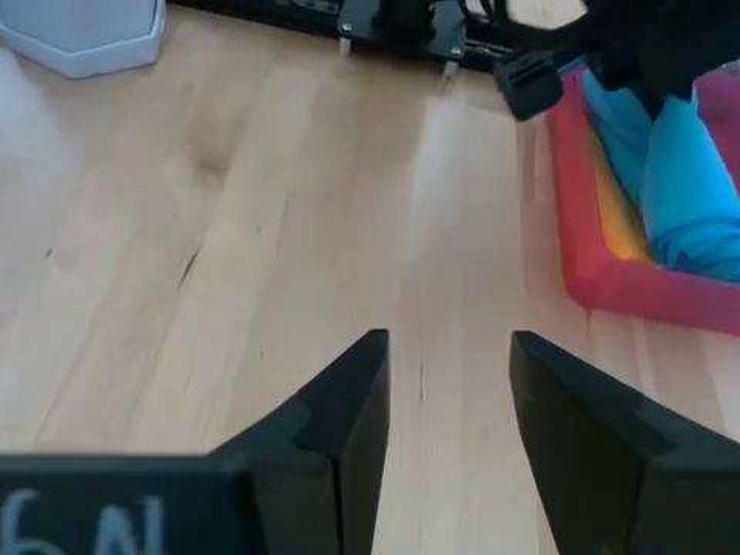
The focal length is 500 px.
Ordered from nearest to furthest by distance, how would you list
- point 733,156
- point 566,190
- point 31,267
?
1. point 31,267
2. point 566,190
3. point 733,156

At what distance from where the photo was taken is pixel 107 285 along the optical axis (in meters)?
0.329

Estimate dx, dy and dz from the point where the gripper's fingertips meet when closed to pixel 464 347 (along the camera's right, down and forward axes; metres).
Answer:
(0.049, 0.029, 0.231)

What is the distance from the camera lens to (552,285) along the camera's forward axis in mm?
377

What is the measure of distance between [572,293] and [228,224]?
258 mm

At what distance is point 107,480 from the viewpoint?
0.035 metres

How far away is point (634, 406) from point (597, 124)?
0.405 metres

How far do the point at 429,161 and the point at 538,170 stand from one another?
10.2cm

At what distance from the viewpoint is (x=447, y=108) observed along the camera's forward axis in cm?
47.0

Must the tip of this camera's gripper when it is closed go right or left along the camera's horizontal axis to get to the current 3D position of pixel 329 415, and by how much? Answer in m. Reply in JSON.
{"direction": "left", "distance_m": 0.022}

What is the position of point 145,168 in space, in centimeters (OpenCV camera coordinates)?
(-16.9, -8.2, 38.4)

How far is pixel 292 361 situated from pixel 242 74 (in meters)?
0.281

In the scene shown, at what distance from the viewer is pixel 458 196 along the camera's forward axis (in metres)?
0.413

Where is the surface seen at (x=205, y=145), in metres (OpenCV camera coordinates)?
(-0.130, -0.105, 0.405)

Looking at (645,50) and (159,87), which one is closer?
(645,50)

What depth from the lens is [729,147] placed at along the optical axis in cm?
47.8

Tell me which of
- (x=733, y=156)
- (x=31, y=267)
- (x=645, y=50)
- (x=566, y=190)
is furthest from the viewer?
(x=733, y=156)

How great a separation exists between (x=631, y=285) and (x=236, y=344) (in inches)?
10.53

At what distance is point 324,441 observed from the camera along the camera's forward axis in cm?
6.5

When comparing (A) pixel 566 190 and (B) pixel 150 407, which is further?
(A) pixel 566 190

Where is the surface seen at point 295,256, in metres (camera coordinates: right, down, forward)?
(-0.053, -0.015, 0.360)

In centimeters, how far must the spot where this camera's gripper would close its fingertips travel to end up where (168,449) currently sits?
22.8

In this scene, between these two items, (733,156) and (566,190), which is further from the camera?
(733,156)

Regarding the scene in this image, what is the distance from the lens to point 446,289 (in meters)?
0.363

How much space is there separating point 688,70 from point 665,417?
0.932ft

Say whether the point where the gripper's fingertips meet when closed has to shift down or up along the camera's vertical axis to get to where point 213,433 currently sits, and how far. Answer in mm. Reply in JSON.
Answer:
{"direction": "down", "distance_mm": 70}

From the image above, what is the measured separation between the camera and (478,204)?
41.1 cm
